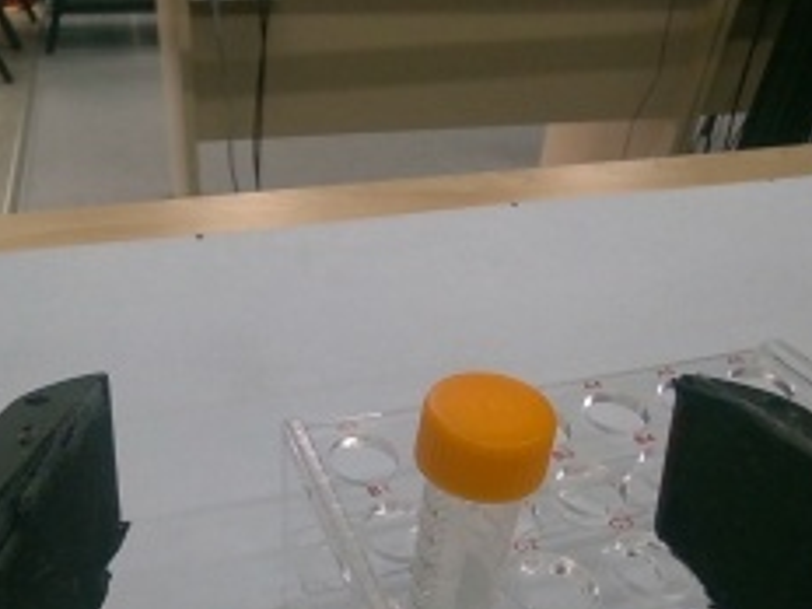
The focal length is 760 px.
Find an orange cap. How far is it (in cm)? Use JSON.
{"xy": [488, 418], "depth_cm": 11.7}
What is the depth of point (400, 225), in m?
0.450
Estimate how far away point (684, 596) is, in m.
0.155
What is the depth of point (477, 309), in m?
0.375
